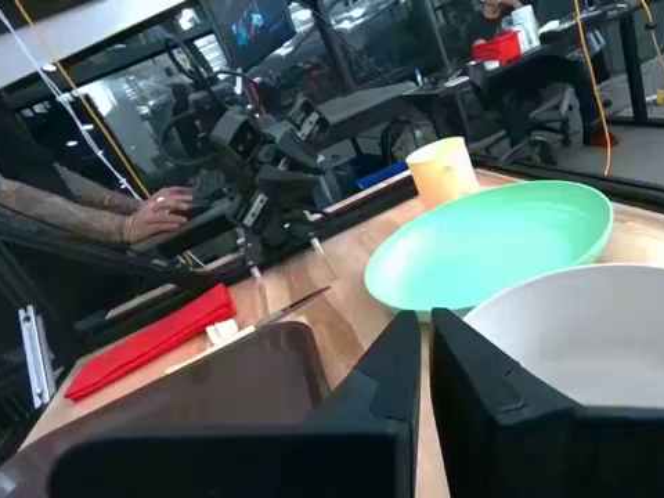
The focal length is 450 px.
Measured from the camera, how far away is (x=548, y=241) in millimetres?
449

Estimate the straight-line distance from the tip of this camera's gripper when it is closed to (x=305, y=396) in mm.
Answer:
309

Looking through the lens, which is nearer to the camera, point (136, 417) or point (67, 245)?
point (136, 417)

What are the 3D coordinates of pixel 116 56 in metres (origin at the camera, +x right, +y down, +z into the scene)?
(-1.496, -1.354, 3.294)

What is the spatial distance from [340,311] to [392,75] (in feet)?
10.588

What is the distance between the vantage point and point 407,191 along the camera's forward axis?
774 mm

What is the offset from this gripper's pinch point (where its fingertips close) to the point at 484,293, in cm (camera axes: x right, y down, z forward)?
(12.5, 2.5, 30.9)

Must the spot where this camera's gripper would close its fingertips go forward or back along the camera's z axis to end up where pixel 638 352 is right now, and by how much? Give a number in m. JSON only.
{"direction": "forward", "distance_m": 0.165}

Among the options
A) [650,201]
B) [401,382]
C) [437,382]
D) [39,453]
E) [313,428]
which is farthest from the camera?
[39,453]

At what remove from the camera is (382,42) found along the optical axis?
3356 millimetres

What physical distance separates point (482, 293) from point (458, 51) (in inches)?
130.13

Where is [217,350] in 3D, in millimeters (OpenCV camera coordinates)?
(-126, 114, 521)

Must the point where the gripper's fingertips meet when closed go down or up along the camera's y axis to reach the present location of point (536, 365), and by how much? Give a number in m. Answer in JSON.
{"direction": "down", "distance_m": 0.063}

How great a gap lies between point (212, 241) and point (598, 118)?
264.0 centimetres

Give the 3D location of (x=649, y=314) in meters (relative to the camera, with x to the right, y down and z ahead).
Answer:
(0.191, 0.040, 0.250)

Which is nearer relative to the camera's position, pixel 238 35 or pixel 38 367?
pixel 38 367

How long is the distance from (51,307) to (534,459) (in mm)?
810

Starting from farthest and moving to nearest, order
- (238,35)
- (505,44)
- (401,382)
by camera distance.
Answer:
(505,44) → (238,35) → (401,382)

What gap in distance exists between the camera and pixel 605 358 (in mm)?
286

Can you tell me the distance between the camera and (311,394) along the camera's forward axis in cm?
38.7

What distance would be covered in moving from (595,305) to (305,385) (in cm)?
25.0

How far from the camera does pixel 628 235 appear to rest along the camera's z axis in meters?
0.395

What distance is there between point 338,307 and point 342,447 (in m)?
0.492

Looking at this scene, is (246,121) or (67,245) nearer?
(246,121)

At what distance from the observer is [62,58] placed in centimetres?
313.8

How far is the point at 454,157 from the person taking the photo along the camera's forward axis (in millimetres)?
566

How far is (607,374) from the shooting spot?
0.275 metres
